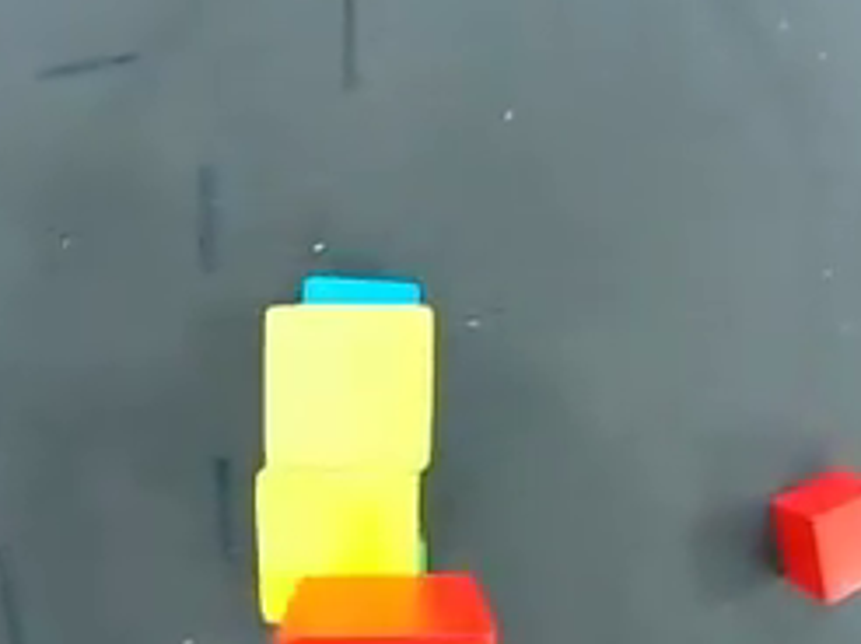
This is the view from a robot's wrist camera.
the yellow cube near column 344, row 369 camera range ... 132 millimetres
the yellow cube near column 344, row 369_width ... 30 millimetres
